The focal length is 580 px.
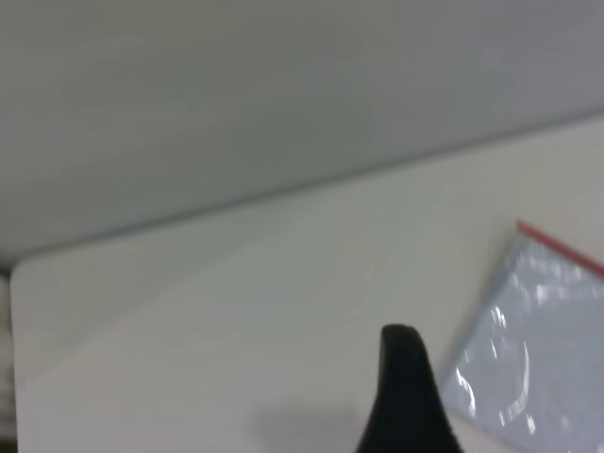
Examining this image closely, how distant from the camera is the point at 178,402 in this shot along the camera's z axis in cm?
63.4

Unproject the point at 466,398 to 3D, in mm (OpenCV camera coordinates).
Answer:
(168, 176, 619)

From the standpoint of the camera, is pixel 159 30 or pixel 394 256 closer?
pixel 159 30

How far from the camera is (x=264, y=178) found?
68.1 centimetres

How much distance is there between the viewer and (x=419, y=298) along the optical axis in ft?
2.16

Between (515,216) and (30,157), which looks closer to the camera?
(30,157)

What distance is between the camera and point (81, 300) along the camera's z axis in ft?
2.23

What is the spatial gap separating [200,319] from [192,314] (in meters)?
0.01

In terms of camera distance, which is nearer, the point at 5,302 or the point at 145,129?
the point at 145,129

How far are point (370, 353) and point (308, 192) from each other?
0.21 meters

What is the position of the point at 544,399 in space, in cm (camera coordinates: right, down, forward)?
(24.8, 17.5, 61.4)

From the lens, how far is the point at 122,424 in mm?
629

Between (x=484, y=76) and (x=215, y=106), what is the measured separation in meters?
0.28

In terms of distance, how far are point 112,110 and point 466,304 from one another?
16.62 inches

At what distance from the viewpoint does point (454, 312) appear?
652 mm

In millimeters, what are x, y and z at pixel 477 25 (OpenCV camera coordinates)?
(149, -184, 515)

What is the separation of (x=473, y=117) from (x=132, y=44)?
39.4cm

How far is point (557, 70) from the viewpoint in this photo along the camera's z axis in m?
0.62

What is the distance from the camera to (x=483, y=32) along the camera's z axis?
52.7 cm

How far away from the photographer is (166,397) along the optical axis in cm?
63.7
